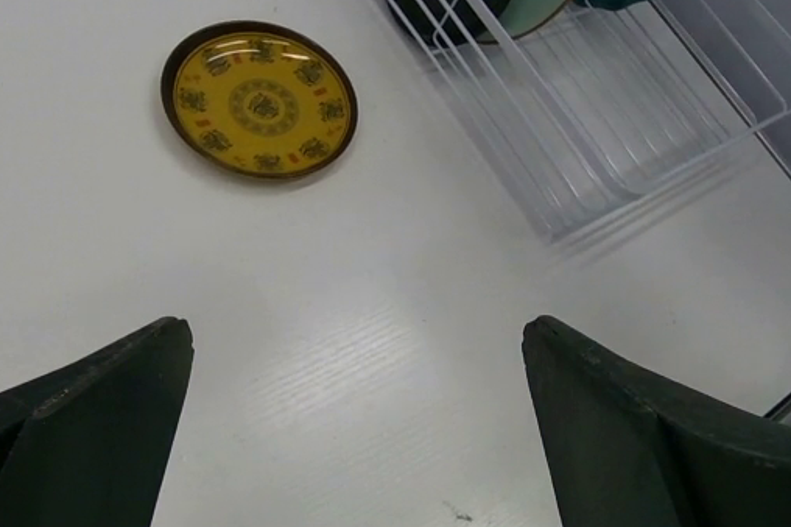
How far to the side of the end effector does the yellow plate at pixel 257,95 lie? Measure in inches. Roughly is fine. 4 in to the left
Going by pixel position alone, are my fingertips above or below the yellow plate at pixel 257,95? below
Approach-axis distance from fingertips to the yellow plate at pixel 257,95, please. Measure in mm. 324 mm
